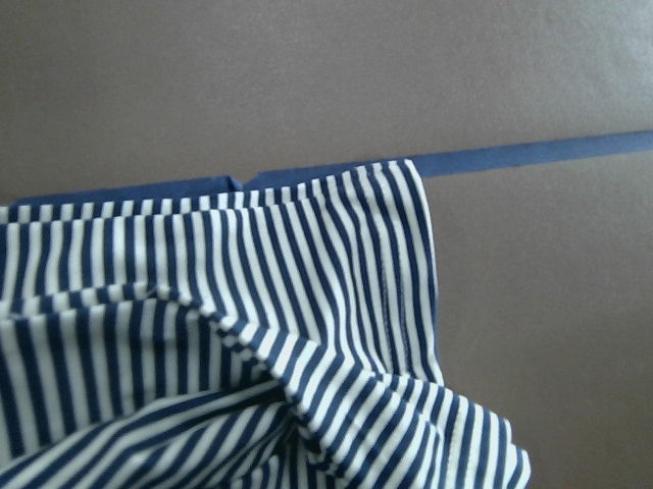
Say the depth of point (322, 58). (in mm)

189

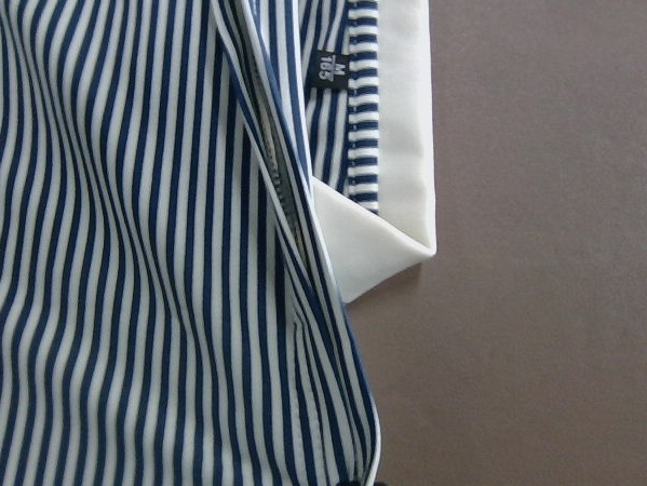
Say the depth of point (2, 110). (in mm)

187

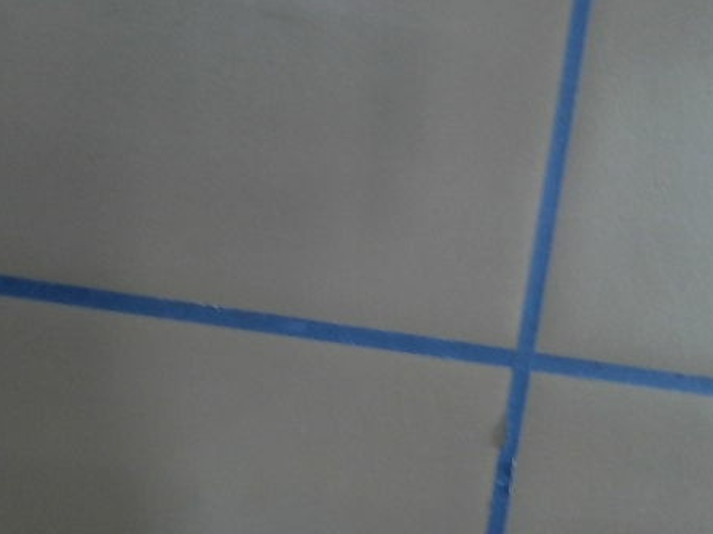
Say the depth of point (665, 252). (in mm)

411

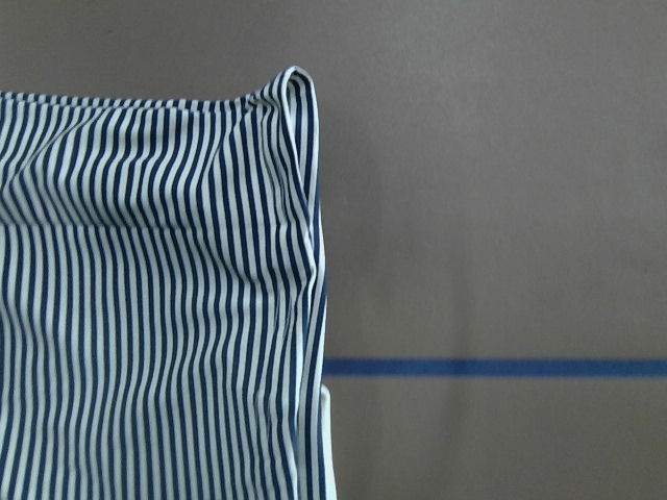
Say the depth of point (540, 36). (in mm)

266

